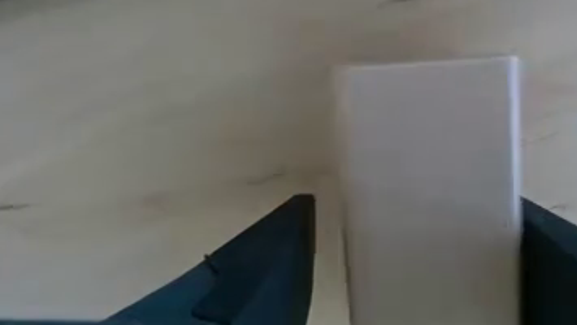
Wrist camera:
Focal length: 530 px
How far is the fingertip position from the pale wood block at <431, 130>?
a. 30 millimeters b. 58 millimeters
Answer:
a
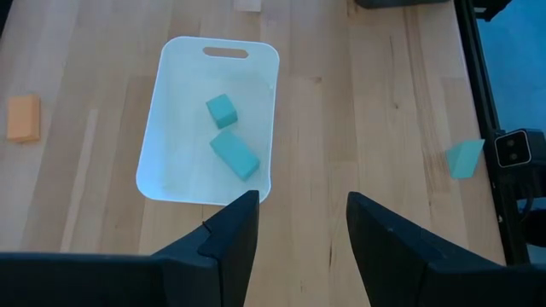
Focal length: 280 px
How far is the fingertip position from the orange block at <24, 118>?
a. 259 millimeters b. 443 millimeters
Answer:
b
